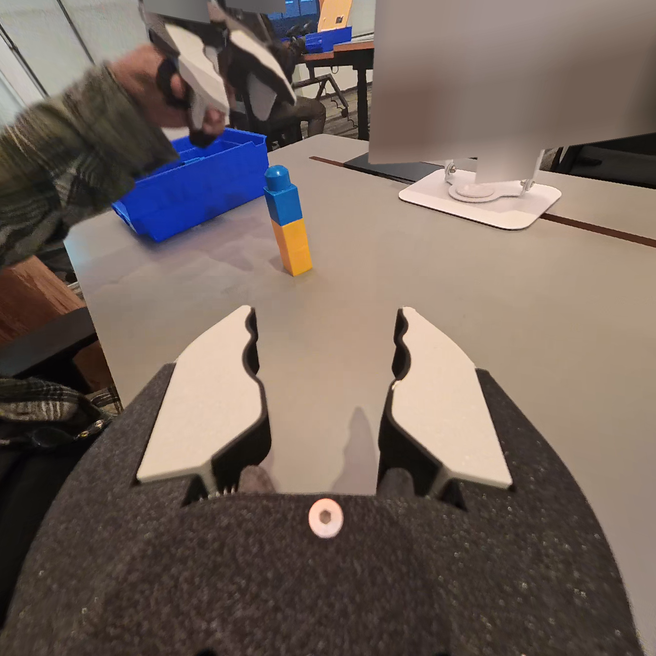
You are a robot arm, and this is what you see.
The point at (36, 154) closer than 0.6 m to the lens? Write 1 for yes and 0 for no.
1
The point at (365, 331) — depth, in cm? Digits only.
30.5
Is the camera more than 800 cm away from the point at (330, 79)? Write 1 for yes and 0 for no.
0
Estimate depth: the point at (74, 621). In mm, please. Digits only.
39
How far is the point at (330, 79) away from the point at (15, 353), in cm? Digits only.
497.6
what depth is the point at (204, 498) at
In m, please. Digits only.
0.064
